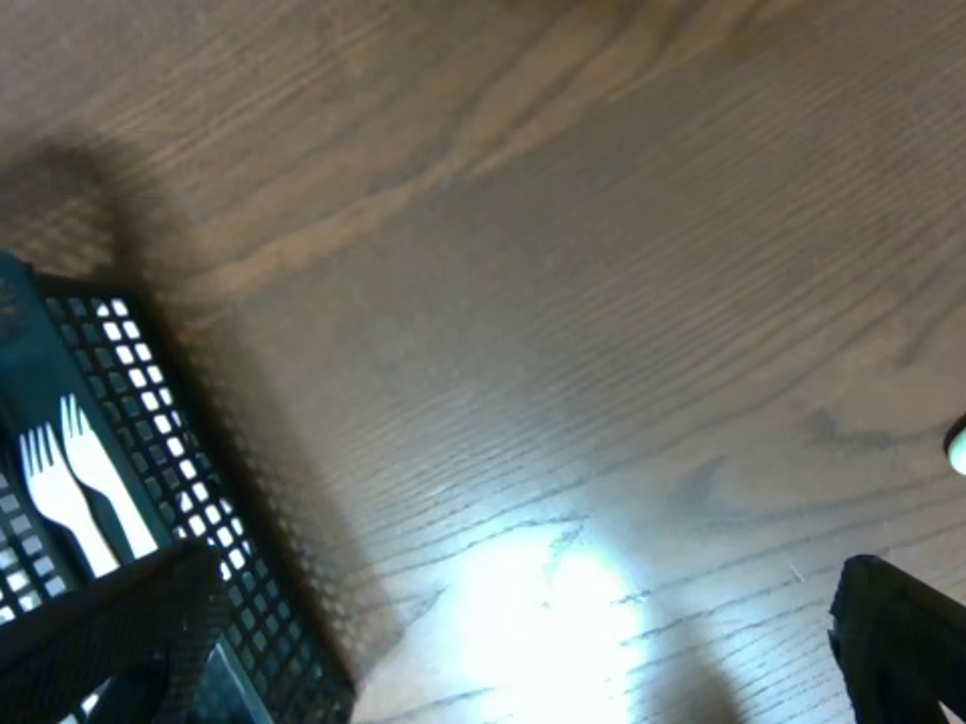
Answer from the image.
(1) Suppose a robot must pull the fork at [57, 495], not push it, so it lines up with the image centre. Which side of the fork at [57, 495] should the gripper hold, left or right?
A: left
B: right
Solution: B
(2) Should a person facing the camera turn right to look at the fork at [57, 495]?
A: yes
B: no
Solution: A
